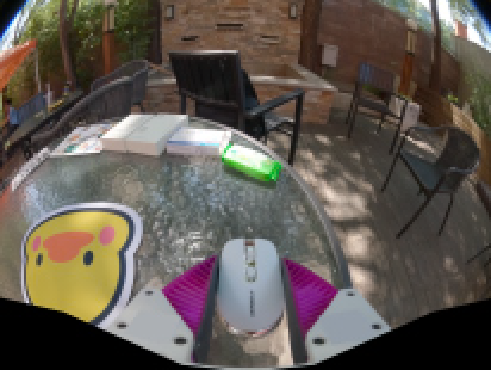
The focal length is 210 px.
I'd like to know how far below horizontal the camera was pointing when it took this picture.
41°
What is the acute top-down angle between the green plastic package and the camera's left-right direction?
29°
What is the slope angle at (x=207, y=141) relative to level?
2°
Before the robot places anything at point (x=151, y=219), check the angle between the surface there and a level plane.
0°
